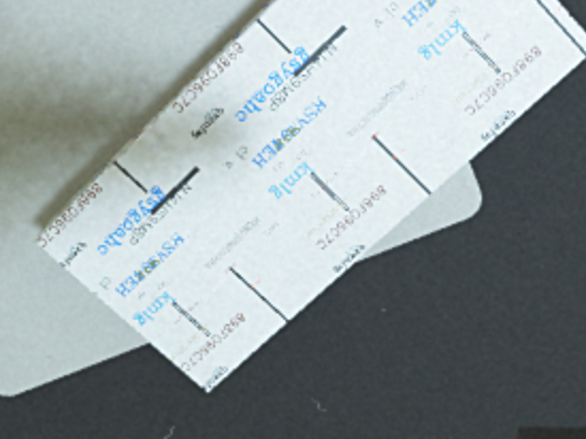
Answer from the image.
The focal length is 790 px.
**Question:** What's the spatial distance between the box at 318,126 and the point at 79,256 in m? Format: JSON
**Answer:** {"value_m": 0.123}

**Question:** Depth to the box at 318,126, please. Measure in m. Format: JSON
**Answer:** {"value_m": 0.336}

**Question:** Find the depth of the point at 131,88. Measure in m. Format: JSON
**Answer:** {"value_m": 0.359}

**Question:** Tell me the distance between the camera and the point at 461,269. Measure in m. Format: JSON
**Answer:** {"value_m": 0.395}

